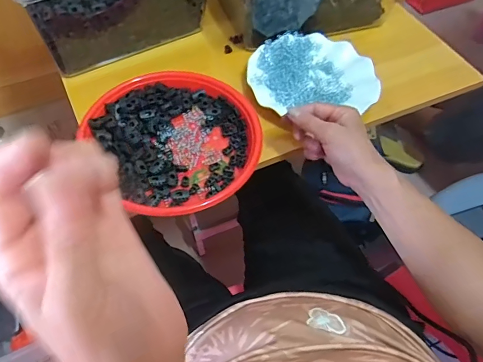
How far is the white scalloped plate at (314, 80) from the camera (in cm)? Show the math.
Endpoints: (246, 79), (378, 76)
Physical size ≈ 19.7 cm
Size in pixels = √((378 − 246)² + (79 − 76)²) = 132 px
Focal length ≈ 390 px
Distance = focal length × physical size / size in pixels = 390 × 19.7 / 132 = 58.2 cm
